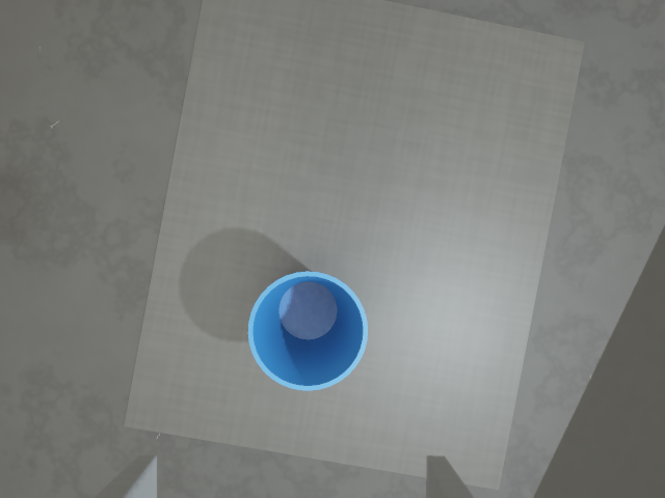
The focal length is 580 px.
**How far apart, point to point, are the cup @ (308, 331) and the point at (324, 248) (mm)? A rough figure will do. Answer in a sentence.**
A string stretched from the cup @ (308, 331) to the point at (324, 248) would measure 69 mm.

**Report the depth value at the point at (113, 355). Report lengths in mm. A rough figure will do. Answer in a sentence.**
The photo places the point at (113, 355) at a depth of 465 mm.

**How far off is the cup @ (308, 331) from whoever took this picture (mm)? A rough figure will do. Answer in a sentence.**
The z-distance from the camera to the cup @ (308, 331) is 466 mm.

**Which lies at a shorter distance from the camera: the point at (463, 362) or the point at (664, 443)? Answer in a sentence.**
Comparing how far the point at (463, 362) and the point at (664, 443) are from the camera, the nearer is the point at (463, 362).

**the point at (613, 360) or the point at (198, 338) nearer to camera
Answer in a sentence.**
Checking the point at (613, 360) against the point at (198, 338), the one with less depth is the point at (198, 338).

**Give me the depth of the point at (103, 350). Report lengths in mm. A rough figure will do. Answer in a sentence.**
In this image, the depth of the point at (103, 350) is roughly 465 mm.

**From this vantage point, how far off is the point at (324, 248) (mm)? A rough figure will do. Answer in a sentence.**
Along the camera's viewing axis, the point at (324, 248) is 470 mm out.

**Measure the straight-line distance from the point at (198, 338) to the point at (103, 350). Report lengths in mm. A rough figure will do. Answer in a sentence.**
The vector from the point at (198, 338) to the point at (103, 350) has a length of 77 mm.

